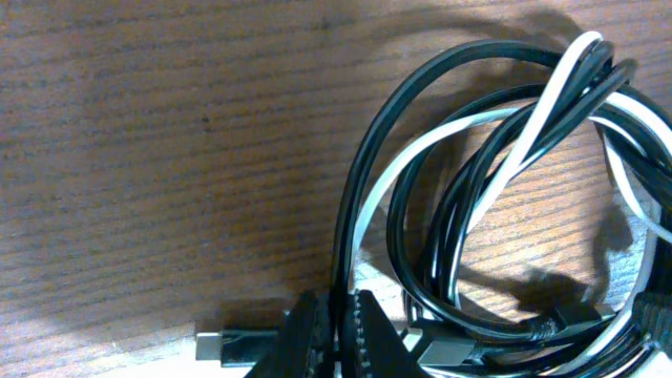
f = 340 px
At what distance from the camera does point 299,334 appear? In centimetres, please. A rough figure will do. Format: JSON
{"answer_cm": 7}
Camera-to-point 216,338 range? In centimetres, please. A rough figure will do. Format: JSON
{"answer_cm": 10}
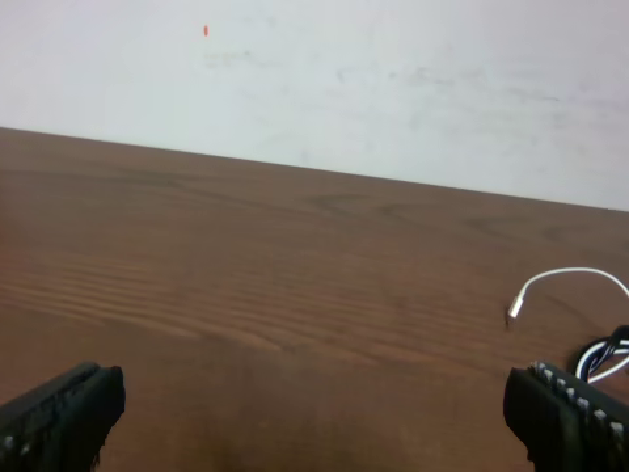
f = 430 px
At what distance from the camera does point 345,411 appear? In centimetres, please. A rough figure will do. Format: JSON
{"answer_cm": 28}
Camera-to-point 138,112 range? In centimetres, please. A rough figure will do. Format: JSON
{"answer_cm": 59}
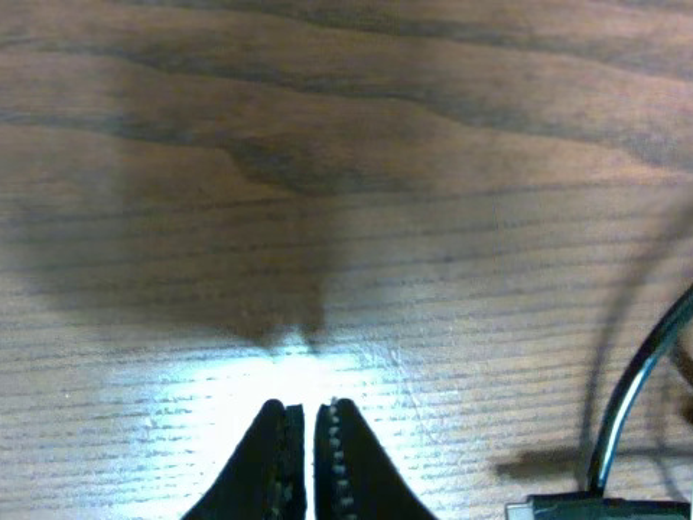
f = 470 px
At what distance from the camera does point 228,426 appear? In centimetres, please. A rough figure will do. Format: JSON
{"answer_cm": 12}
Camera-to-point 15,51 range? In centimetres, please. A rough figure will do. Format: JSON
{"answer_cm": 9}
